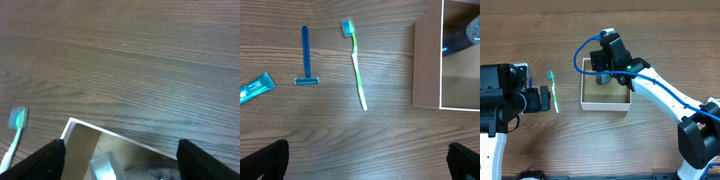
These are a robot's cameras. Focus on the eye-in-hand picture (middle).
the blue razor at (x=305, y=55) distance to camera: 12.3 inches
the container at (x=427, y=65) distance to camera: 11.7 inches
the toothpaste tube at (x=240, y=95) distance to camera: 11.3 inches
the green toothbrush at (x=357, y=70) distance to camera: 12.9 inches
